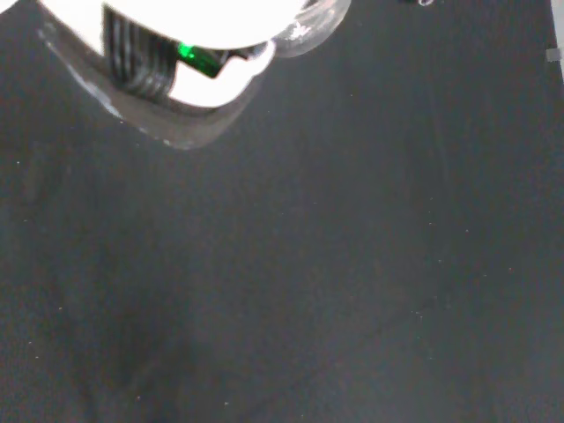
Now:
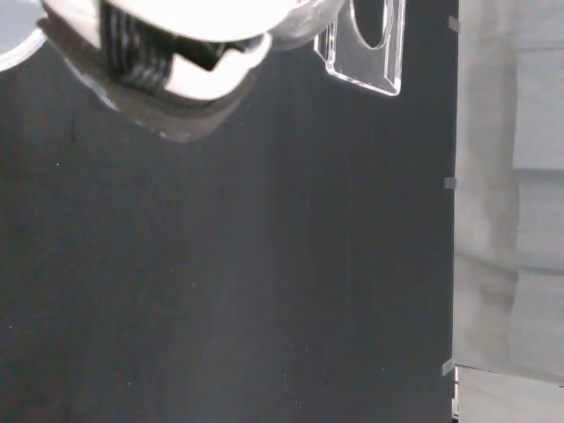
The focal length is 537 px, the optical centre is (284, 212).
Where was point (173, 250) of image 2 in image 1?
[250, 184]
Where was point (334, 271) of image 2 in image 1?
[429, 176]
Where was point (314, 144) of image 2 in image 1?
[377, 46]
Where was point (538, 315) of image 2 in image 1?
out of view
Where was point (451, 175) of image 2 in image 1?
[553, 46]
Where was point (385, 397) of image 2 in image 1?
[516, 295]
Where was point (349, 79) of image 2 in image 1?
out of view
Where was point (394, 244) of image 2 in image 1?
[495, 134]
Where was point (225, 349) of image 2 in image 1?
[326, 271]
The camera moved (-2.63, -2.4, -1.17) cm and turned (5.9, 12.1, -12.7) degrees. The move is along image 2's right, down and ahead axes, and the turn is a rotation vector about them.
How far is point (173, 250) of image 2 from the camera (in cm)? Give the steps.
Match in image 1: (250, 184)
Lens distortion: small
With the camera's turn undone = (250, 184) rotated by (-5.9, -12.1, 12.7) degrees = (135, 219)
Parallax in x = 135 - 173 = -38 px
Pixels from centre = 135 - 284 = -149 px
Depth = (focal length × move right - pixels from centre × move ahead) / parallax = (537 × (-2.63) - (-149) × (-1.17)) / (-38) = (-1412.31 - 174.33) / (-38) = -1586.64 / (-38) = 41.8 cm
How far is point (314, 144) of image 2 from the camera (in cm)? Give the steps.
Match in image 1: (377, 46)
Lens distortion: small
With the camera's turn undone = (377, 46) rotated by (-5.9, -12.1, 12.7) degrees = (289, 118)
Parallax in y = 118 - 144 = -26 px
Pixels from centre = 118 - 212 = -94 px
Depth = (focal length × move down - pixels from centre × move ahead) / parallax = (537 × (-2.4) - (-94) × (-1.17)) / (-26) = (-1288.8 - 109.98) / (-26) = -1398.78 / (-26) = 53.8 cm
